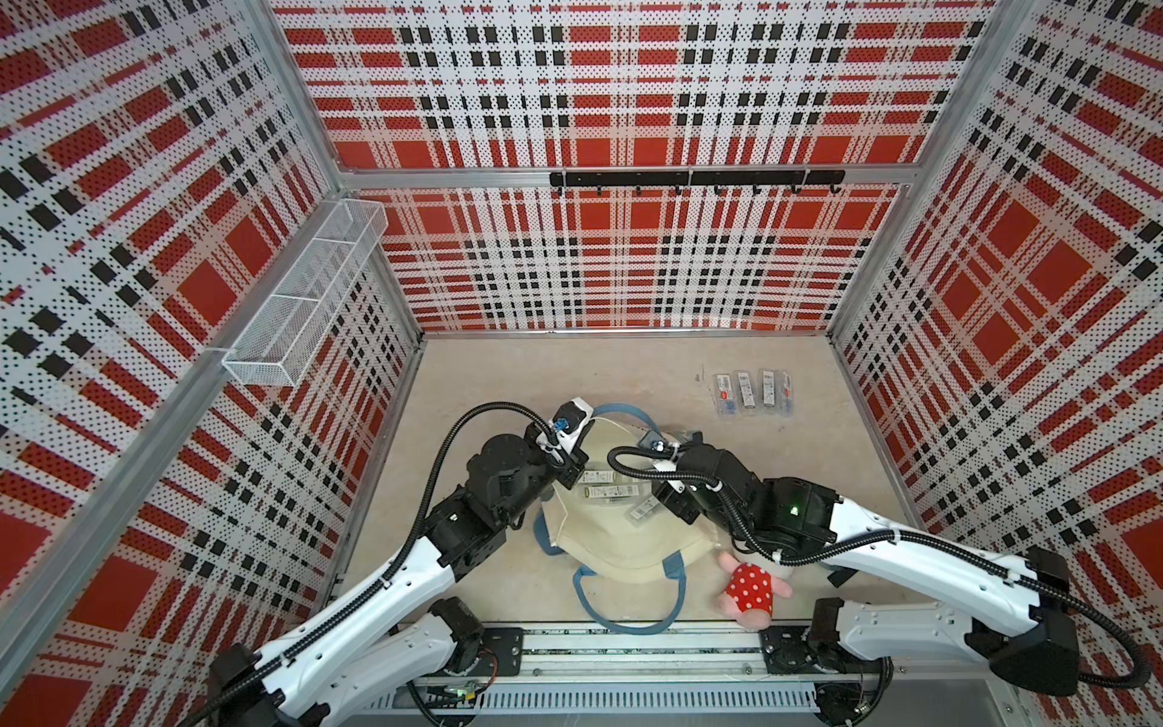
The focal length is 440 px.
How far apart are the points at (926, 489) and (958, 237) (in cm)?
50.8
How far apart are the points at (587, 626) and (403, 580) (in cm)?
41.5
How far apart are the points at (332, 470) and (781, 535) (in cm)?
86.6
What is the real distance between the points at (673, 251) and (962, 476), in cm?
75.6
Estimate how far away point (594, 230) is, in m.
1.05
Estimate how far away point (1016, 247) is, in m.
0.72
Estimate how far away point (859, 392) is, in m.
1.16
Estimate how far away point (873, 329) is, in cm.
111.0
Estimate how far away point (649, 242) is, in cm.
107.4
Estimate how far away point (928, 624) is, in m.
0.53
